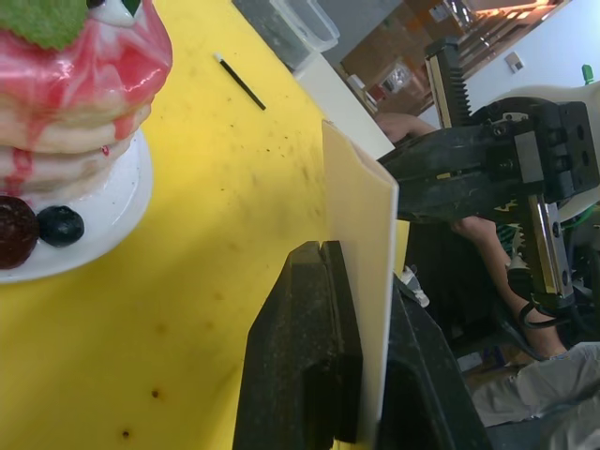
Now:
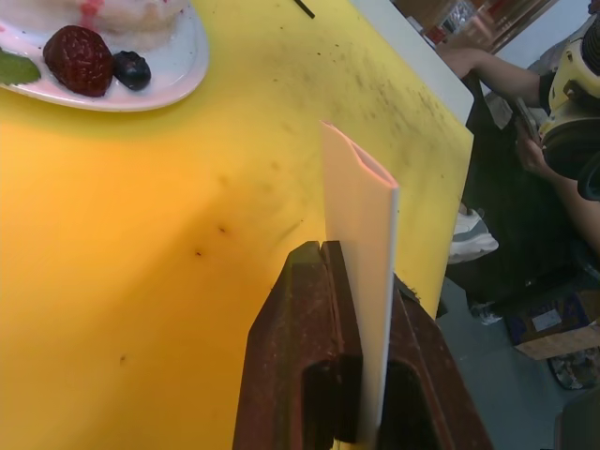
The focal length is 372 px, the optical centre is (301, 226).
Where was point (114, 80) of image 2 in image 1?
[39, 241]
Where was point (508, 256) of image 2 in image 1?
[437, 311]
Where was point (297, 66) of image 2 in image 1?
[245, 167]
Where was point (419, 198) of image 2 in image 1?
hidden
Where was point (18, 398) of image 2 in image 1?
out of view
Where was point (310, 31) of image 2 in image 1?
[261, 125]
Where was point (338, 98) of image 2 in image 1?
[285, 199]
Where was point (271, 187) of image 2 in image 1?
[212, 327]
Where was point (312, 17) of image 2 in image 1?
[263, 109]
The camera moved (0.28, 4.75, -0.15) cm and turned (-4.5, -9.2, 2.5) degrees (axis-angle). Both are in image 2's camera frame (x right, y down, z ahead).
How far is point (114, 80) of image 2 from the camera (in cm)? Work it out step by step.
Match in image 1: (39, 241)
Lens distortion: small
With the camera's turn undone = (39, 241) rotated by (4.5, 9.2, -2.5) degrees = (120, 221)
Shift in y = 221 - 80 = 141 px
Pixels from centre = 221 - 226 = -5 px
Depth = (focal length * move down - pixels from centre * move ahead) / shift = (372 * 4.75 - (-5) * (-0.15)) / 141 = (1767 - 0.75) / 141 = 1766.25 / 141 = 12.5 cm
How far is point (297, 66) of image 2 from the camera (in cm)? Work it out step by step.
Match in image 1: (245, 167)
Lens distortion: small
With the camera's turn undone = (245, 167) rotated by (4.5, 9.2, -2.5) degrees = (302, 139)
Shift in y = 139 - 66 = 73 px
Pixels from centre = 139 - 226 = -87 px
Depth = (focal length * move down - pixels from centre * move ahead) / shift = (372 * 4.75 - (-87) * (-0.15)) / 73 = (1767 - 13.05) / 73 = 1753.95 / 73 = 24.0 cm
